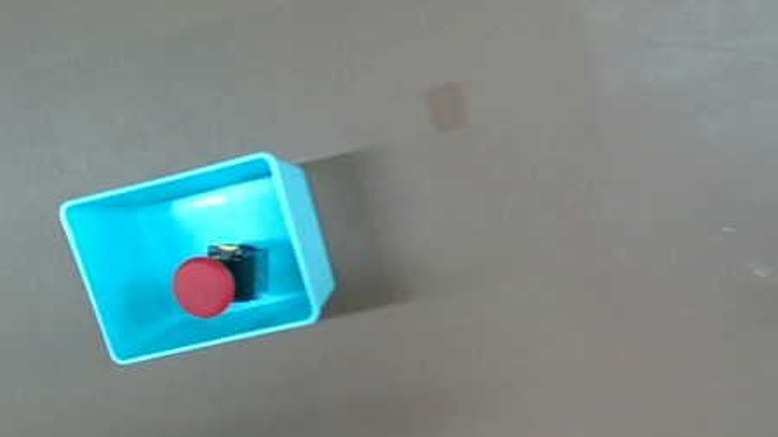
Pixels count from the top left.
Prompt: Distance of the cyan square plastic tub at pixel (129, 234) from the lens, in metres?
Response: 0.472 metres

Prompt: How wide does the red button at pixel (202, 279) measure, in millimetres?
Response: 38 millimetres

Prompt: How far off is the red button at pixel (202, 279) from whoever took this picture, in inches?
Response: 16.2 inches

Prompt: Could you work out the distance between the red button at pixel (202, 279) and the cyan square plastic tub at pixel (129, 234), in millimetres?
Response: 102 millimetres

